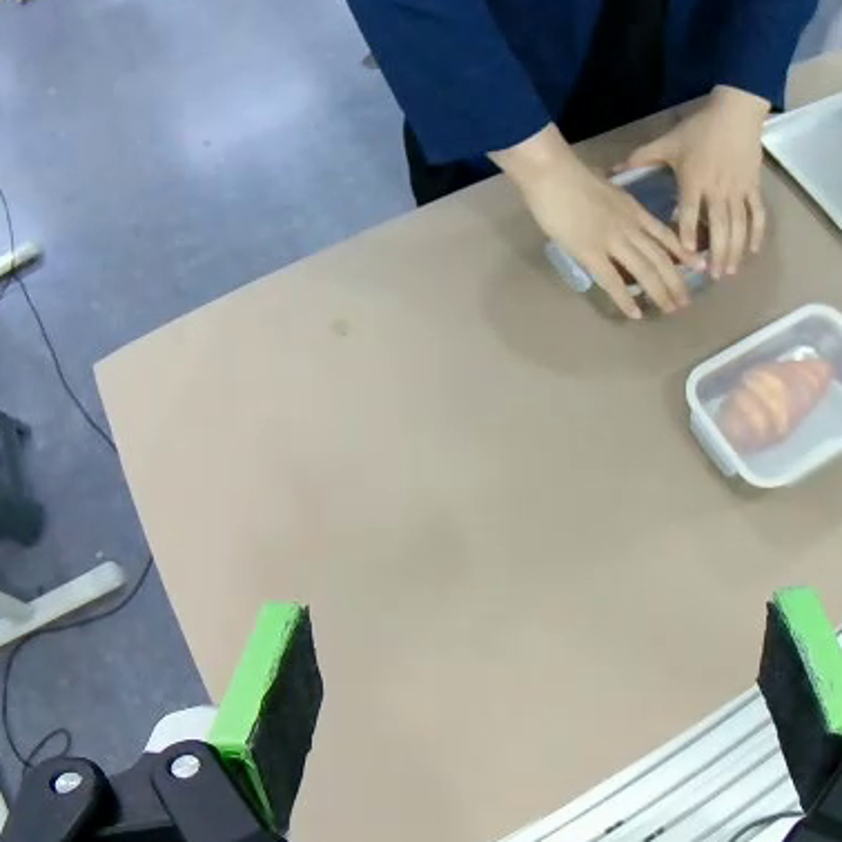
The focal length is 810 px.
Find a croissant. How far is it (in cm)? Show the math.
Position in the image: (776, 393)
Edges: (747, 370), (799, 422)
Apparent size = sqrt((799 - 747)^2 + (422 - 370)^2) = 74 px
True size: about 7.2 cm
Depth = focal length * true size / apparent size = 810 * 7.2 / 74 = 78.8 cm
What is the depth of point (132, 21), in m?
2.332
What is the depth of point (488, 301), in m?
0.816
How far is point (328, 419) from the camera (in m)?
0.745
